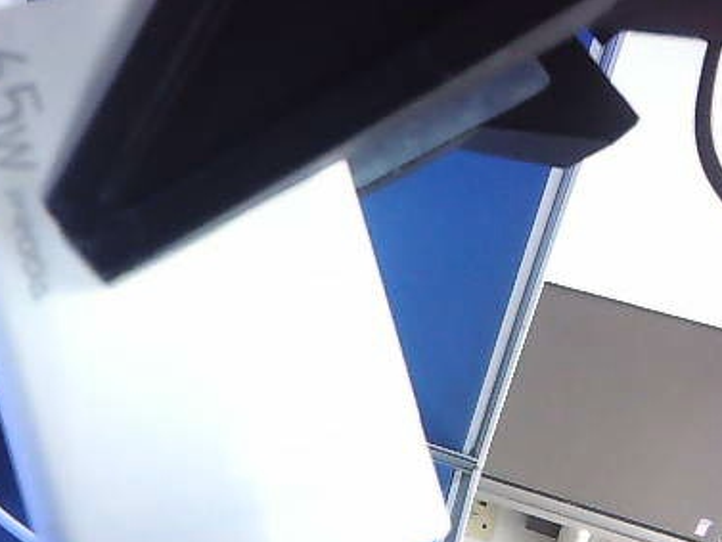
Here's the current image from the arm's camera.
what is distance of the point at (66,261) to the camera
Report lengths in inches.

It's about 3.7in away.

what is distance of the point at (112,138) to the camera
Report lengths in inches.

It's about 3.5in away.

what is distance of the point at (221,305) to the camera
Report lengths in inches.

It's about 3.8in away.

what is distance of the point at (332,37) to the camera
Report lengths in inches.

It's about 3.5in away.

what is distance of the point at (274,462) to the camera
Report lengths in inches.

It's about 3.8in away.

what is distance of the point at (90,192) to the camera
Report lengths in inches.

It's about 3.5in away.

